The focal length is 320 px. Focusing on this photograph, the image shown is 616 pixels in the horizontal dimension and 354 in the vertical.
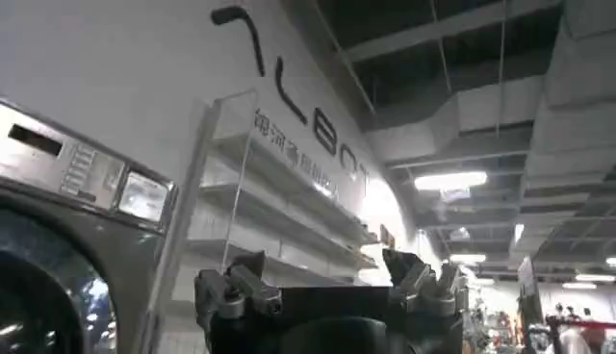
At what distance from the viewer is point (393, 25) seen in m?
4.533

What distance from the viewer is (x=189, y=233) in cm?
210.9

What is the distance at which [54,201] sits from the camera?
58.1cm

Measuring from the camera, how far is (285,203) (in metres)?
3.292

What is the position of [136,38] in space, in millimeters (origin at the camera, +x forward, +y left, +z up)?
(2125, 1183, 971)

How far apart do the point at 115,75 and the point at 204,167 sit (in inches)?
31.07

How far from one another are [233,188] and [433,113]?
434.3 centimetres

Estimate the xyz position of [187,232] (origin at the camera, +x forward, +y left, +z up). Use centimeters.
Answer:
(210.9, 82.6, -32.5)

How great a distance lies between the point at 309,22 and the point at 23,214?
470.1 cm

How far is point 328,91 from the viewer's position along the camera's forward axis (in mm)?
4898

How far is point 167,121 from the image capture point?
2.248 m

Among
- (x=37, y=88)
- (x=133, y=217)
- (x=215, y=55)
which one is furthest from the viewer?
(x=215, y=55)

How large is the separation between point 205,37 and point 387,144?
4389 mm

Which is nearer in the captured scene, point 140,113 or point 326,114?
point 140,113

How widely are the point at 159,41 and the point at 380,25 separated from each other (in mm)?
3426

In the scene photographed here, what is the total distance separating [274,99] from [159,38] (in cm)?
142.6

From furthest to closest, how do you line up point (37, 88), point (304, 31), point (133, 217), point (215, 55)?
point (304, 31) → point (215, 55) → point (37, 88) → point (133, 217)

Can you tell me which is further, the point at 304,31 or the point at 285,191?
the point at 304,31

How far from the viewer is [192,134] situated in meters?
2.421

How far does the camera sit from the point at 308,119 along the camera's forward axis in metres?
4.165

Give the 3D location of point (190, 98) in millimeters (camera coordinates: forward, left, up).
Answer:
(2457, 942, 655)

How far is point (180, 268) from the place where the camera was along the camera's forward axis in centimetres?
201.8
